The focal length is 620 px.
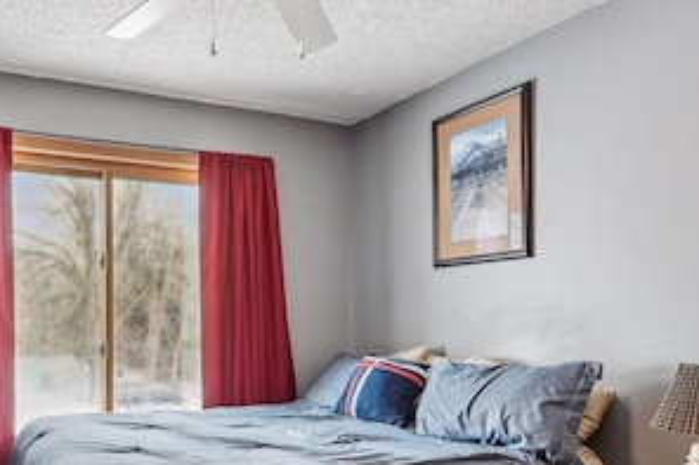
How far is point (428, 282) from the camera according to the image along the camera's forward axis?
12.6 ft

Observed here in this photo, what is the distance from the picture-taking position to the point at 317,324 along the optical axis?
4221 millimetres

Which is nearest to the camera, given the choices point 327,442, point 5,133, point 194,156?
point 327,442

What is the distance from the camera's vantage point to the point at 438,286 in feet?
12.4

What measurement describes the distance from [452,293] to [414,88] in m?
1.23

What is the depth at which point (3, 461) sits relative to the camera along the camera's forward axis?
2.81m

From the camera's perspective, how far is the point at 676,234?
109 inches

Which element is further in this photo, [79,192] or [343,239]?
[343,239]

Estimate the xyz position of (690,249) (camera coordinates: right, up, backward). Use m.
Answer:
(1.22, -0.10, -2.70)

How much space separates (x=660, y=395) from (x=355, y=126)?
8.56 feet

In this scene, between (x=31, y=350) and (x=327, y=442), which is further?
(x=31, y=350)

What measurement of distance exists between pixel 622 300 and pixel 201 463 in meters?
1.88

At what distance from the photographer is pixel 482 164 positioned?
357cm

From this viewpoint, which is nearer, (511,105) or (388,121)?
(511,105)

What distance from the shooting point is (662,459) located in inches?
104

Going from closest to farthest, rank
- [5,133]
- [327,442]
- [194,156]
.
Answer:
[327,442] → [5,133] → [194,156]

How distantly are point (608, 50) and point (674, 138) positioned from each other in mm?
522

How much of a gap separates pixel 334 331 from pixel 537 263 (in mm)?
1499

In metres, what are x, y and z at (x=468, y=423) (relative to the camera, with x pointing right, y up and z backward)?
(0.47, -0.81, -2.69)

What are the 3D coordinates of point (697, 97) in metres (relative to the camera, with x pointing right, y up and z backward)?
(1.22, 0.45, -2.78)

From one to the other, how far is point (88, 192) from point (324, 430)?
1986 mm

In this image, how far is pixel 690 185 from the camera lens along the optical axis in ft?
9.02

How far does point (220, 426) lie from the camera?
279 centimetres
